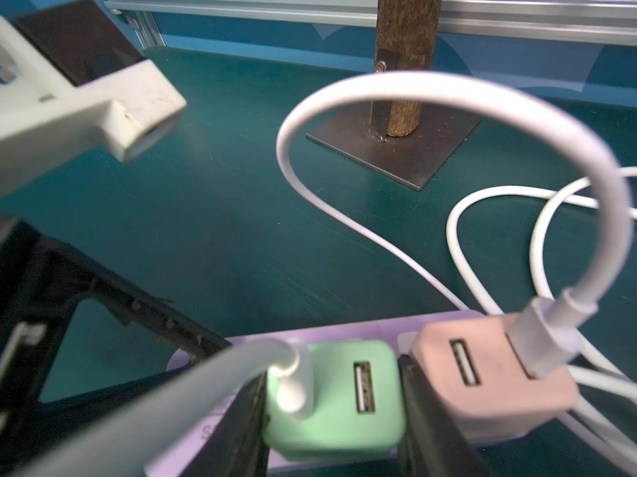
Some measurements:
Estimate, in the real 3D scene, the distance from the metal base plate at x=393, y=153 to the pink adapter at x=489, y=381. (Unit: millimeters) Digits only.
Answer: 216
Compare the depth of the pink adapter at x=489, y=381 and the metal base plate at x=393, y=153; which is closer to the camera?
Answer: pink adapter
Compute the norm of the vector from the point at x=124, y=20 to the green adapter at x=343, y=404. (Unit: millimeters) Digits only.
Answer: 759
